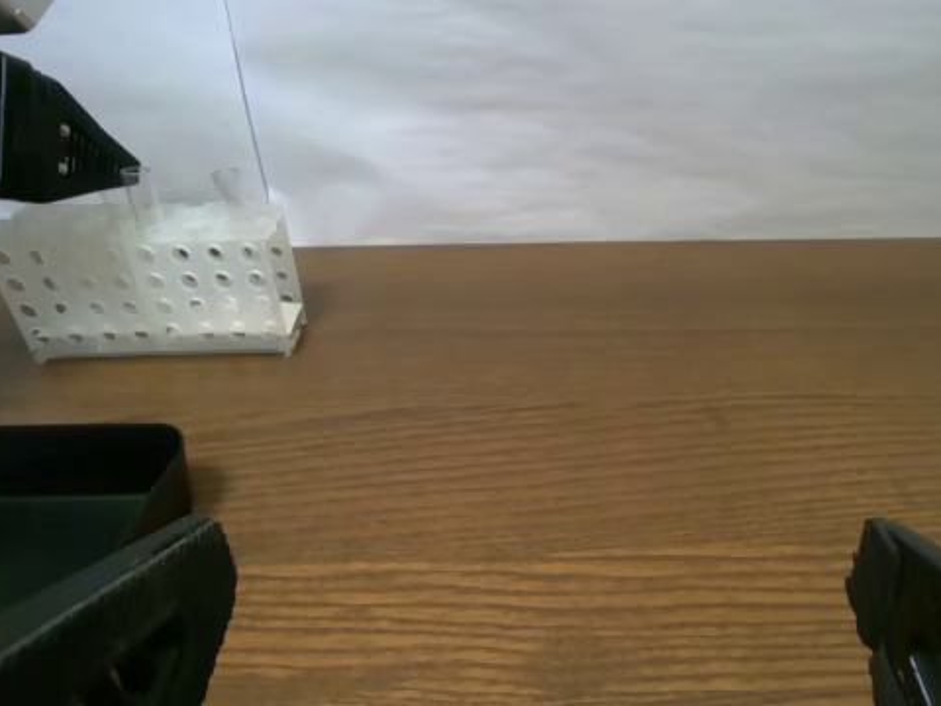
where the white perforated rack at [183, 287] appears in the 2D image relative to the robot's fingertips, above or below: Above.
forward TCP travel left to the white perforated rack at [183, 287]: 29.6 centimeters.
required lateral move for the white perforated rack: Left.
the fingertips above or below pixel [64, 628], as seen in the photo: Above.
